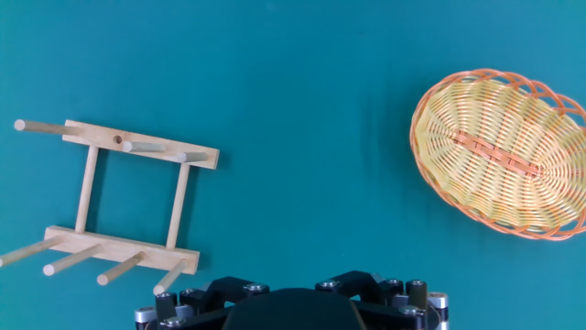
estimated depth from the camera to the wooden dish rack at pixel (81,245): 17.0 inches
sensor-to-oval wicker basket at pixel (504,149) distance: 17.5 inches
